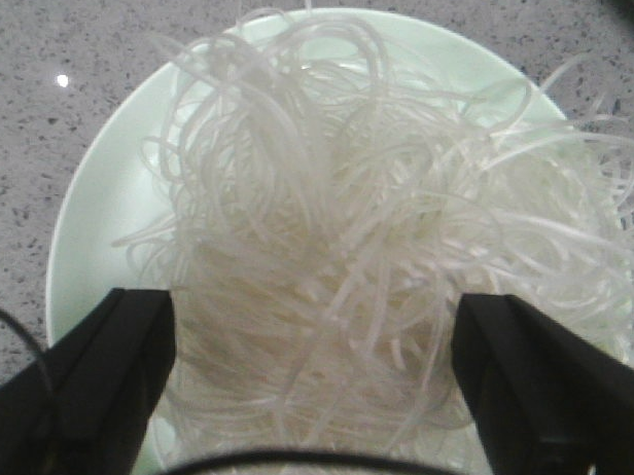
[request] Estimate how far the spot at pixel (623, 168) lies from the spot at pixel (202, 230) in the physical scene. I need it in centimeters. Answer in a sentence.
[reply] The actual distance between the spot at pixel (202, 230) and the spot at pixel (623, 168) is close to 15.3 cm.
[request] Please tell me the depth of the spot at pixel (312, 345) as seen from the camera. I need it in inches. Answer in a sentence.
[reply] The spot at pixel (312, 345) has a depth from the camera of 5.5 in.
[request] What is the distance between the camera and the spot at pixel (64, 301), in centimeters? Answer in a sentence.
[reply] From the lens, the spot at pixel (64, 301) is about 16.5 cm away.
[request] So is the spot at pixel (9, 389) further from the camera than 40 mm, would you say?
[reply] Yes
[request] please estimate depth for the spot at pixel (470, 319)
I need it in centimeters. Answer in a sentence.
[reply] The spot at pixel (470, 319) has a depth from the camera of 10.3 cm.
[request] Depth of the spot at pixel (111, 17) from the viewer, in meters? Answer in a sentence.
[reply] The range from the camera to the spot at pixel (111, 17) is 0.196 m.
